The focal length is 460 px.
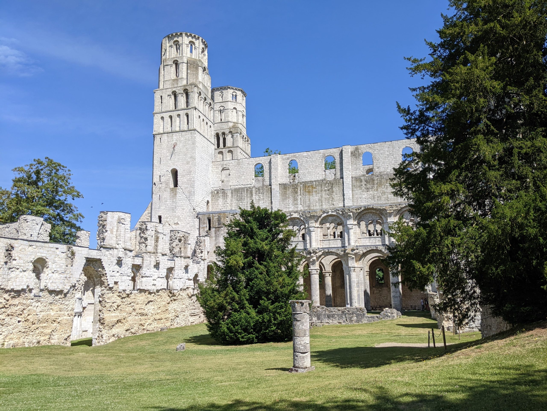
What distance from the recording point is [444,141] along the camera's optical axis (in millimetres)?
13273

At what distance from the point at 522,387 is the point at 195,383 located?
709cm

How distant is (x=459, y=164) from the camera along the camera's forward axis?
12.5m

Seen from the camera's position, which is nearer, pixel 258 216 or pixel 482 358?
pixel 482 358

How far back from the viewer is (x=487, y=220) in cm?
1073

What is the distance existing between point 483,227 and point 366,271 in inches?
1079

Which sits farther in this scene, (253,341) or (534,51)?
(253,341)

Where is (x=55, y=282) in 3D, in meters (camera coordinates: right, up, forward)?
(-9.38, -3.30, 19.84)

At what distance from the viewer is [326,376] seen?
10953 millimetres

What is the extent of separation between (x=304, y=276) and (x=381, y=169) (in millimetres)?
19168

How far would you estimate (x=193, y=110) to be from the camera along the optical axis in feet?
133

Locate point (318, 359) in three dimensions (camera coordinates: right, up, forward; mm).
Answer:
(1442, -4888, 14664)

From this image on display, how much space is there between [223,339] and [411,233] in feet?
37.8

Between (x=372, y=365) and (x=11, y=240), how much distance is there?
14.7m

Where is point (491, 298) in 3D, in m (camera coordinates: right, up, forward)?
(5.65, -2.41, 11.98)

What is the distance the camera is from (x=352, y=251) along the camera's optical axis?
116 feet

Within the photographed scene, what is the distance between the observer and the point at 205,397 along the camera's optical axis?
9.38 meters

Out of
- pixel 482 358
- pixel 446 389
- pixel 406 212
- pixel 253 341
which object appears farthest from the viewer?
pixel 406 212

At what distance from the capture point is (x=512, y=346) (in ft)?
31.8

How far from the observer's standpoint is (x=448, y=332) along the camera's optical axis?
781 inches

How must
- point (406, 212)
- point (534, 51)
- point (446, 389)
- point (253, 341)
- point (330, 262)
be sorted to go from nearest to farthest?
point (446, 389) < point (534, 51) < point (253, 341) < point (406, 212) < point (330, 262)

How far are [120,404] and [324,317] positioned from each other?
20445 mm

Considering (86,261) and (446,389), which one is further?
(86,261)
